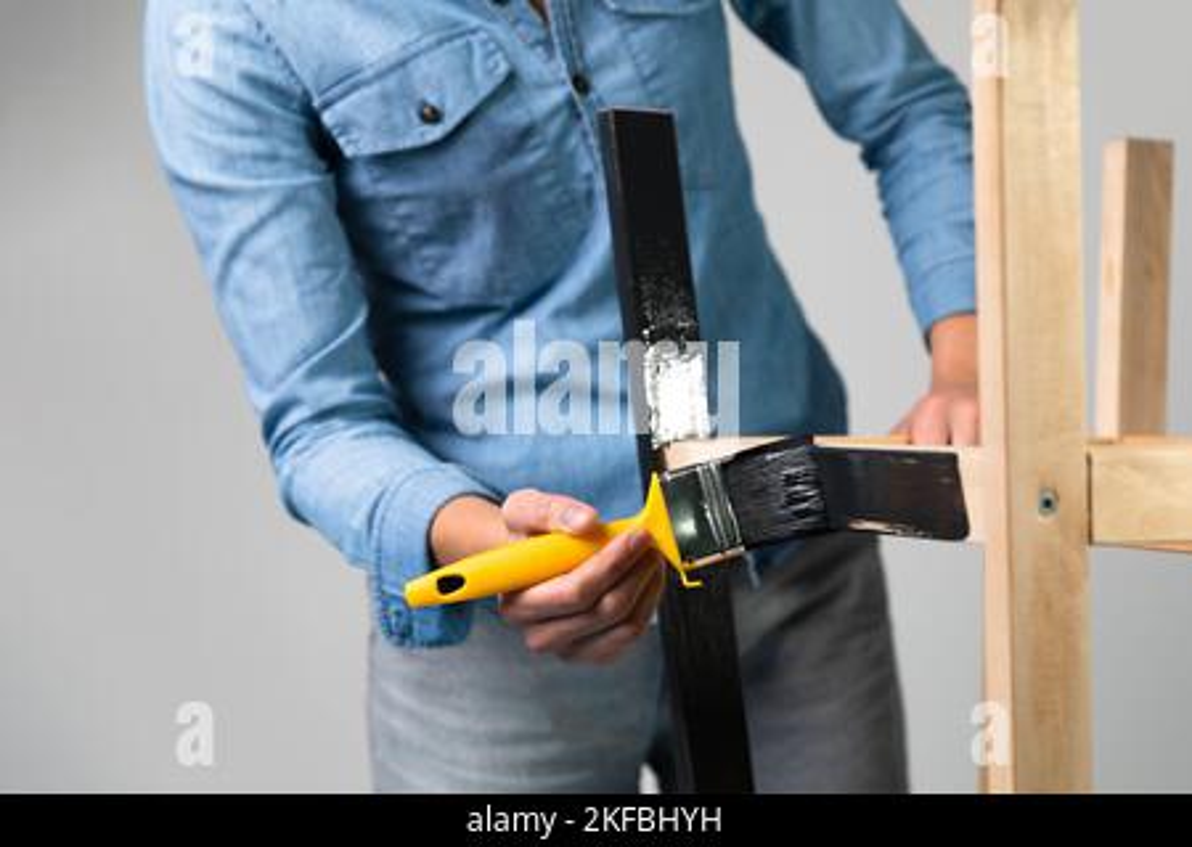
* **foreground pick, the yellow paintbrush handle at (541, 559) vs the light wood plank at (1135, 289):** yellow paintbrush handle
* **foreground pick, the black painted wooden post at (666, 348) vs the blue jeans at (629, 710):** black painted wooden post
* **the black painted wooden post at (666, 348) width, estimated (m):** 0.04
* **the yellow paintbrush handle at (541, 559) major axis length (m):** 0.15
